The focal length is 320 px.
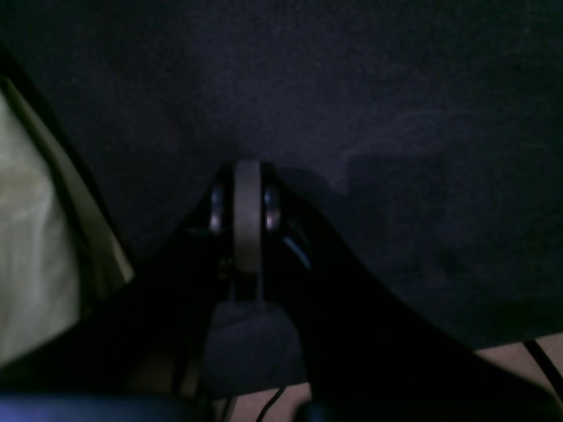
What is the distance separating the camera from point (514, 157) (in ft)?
0.478

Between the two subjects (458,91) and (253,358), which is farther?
(253,358)

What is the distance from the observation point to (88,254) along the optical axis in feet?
0.585

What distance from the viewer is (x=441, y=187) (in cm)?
15.4

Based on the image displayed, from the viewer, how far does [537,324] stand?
169mm

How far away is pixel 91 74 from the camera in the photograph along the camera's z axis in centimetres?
15.9

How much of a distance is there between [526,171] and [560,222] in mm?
29

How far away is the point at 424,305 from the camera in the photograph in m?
0.174

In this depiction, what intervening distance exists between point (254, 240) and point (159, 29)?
121mm

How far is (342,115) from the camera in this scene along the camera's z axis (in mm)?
149

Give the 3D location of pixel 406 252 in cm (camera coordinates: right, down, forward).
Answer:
(6.2, 2.1, 16.7)

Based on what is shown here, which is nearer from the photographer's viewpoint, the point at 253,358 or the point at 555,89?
the point at 555,89

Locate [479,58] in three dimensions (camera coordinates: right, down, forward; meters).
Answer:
(0.079, -0.061, 0.135)

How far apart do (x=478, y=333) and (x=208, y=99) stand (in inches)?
7.15

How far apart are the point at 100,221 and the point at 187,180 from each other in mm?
59

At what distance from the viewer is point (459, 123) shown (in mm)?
144

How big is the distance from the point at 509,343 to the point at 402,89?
0.140 m

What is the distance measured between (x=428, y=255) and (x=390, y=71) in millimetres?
89

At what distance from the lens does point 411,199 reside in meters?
0.157

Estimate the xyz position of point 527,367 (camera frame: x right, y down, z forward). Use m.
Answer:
(0.128, 0.082, 0.178)
